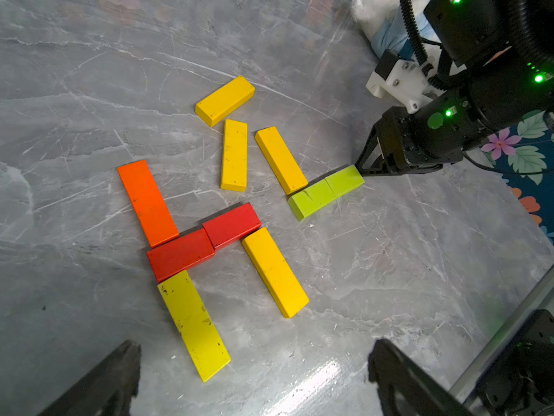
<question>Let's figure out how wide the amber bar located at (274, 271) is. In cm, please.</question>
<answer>3.2cm</answer>
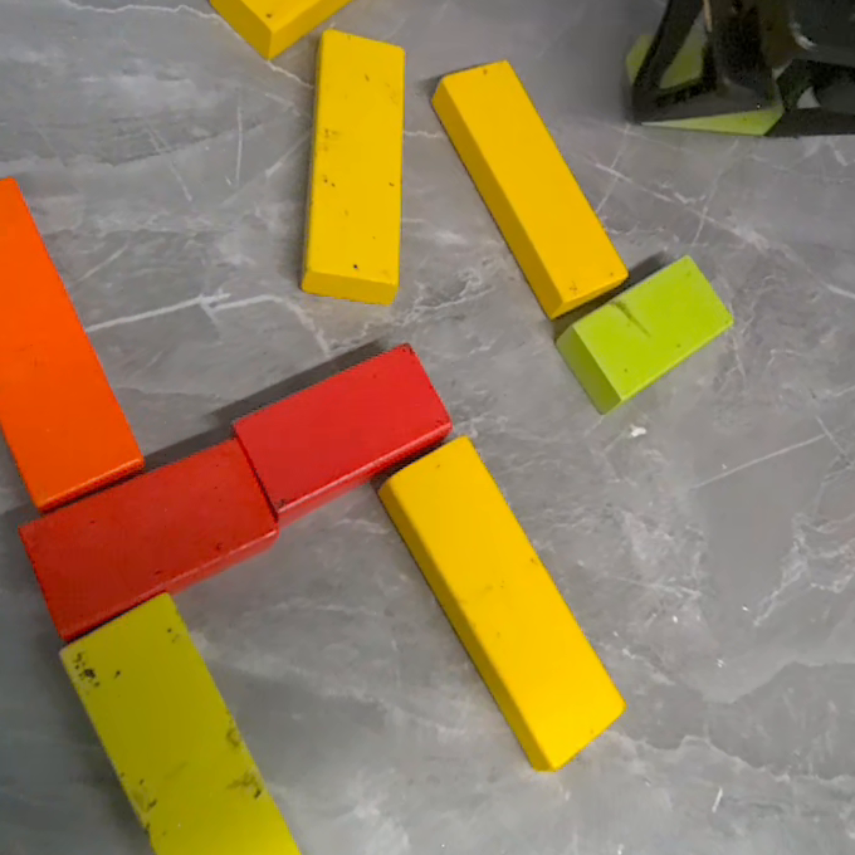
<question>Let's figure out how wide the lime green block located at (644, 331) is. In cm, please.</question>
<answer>3.1cm</answer>
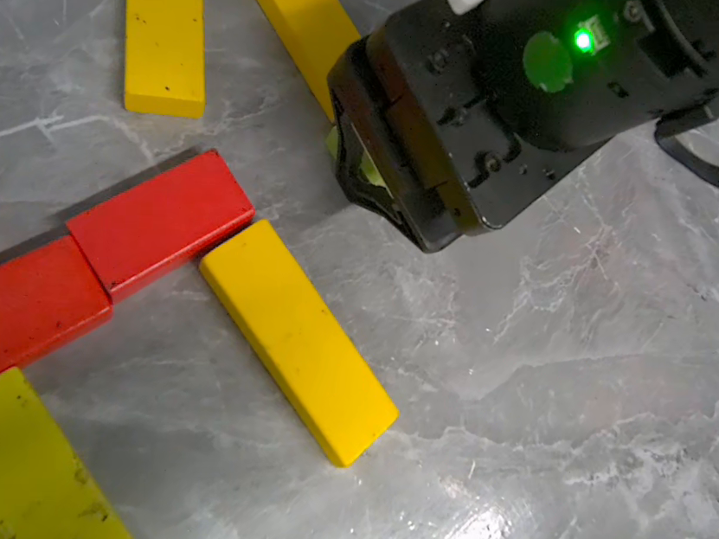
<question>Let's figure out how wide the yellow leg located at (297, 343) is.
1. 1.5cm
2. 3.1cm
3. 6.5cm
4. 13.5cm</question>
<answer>2</answer>
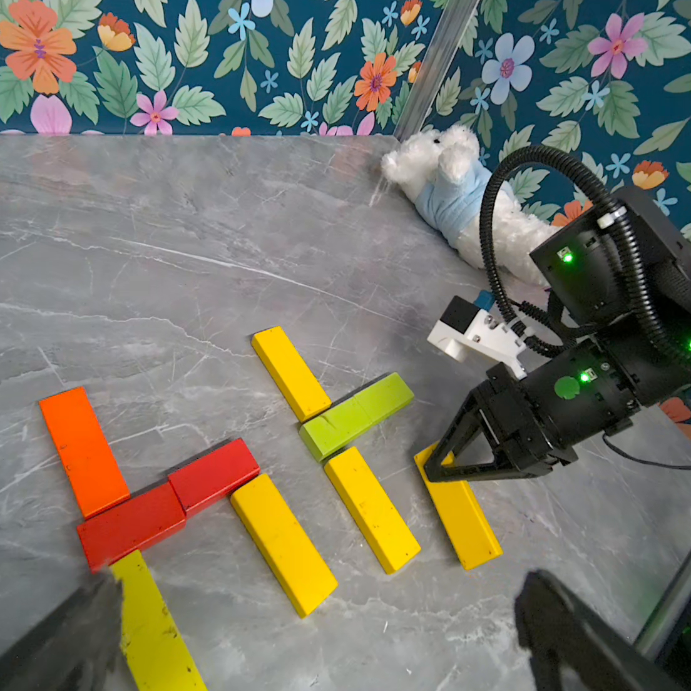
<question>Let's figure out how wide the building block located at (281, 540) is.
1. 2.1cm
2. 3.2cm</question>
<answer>2</answer>
